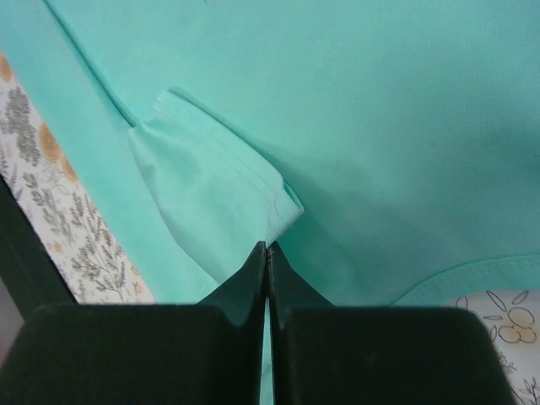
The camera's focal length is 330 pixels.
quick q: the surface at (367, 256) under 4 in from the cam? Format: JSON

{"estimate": false}

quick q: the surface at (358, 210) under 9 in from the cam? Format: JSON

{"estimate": true}

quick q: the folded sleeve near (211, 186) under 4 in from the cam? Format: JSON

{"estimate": false}

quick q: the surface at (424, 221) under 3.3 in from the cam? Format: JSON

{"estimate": false}

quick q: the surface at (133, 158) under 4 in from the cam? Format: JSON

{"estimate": false}

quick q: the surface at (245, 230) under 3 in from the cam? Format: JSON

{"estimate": false}

